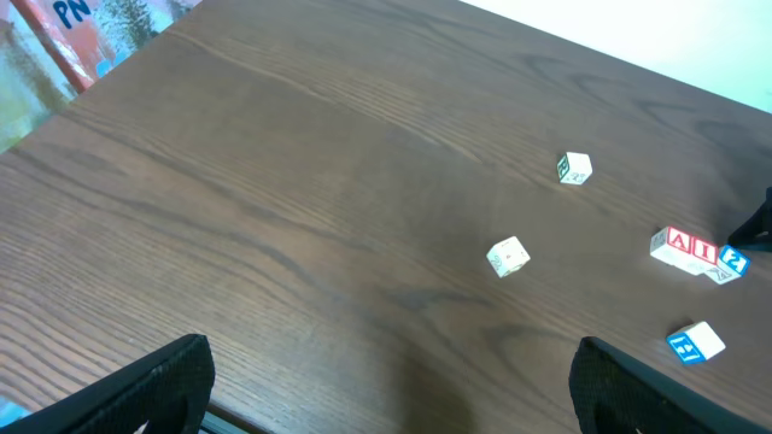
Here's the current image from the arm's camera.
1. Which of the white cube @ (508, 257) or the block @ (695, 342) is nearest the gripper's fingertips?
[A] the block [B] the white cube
[B]
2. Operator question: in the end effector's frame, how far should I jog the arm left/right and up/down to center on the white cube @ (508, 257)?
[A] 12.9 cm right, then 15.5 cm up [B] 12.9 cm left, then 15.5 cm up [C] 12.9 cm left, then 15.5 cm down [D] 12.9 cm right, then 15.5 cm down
[D]
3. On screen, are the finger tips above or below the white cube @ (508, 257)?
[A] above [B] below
[B]
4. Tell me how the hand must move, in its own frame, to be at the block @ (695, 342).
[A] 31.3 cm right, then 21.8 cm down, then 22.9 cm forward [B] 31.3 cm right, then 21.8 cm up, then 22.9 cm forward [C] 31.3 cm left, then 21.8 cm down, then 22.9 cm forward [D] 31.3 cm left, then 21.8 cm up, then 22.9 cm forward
[A]
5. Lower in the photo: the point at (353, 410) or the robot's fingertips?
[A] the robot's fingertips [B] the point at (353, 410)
[B]
